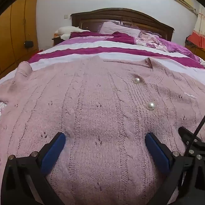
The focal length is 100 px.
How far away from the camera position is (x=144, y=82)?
0.164m

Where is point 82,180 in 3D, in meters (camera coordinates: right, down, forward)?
(-0.019, 0.069, 0.064)

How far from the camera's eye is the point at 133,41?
2.056 ft

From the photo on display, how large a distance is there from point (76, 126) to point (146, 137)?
0.078 metres

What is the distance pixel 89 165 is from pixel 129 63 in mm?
272

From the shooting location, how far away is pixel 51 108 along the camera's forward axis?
121 millimetres

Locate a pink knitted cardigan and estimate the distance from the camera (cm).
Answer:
(97, 102), 13.0 cm

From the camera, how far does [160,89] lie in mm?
152

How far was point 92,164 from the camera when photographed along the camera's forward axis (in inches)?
2.98

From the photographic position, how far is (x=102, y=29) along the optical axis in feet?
4.333

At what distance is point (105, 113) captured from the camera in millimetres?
116

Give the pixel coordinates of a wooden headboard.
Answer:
[121, 17]

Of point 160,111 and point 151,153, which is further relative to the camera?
point 160,111

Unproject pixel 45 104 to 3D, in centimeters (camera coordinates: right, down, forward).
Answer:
(-8.4, 0.3, 12.6)

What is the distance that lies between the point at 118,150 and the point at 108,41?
712mm

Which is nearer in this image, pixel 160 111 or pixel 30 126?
pixel 30 126

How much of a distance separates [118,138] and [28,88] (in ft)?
0.645

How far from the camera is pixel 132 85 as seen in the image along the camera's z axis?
0.161 metres

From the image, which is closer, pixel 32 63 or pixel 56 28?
pixel 32 63

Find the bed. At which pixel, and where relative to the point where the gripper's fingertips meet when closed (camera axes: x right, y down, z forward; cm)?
(89,50), offset (-6.2, -27.7, 26.9)
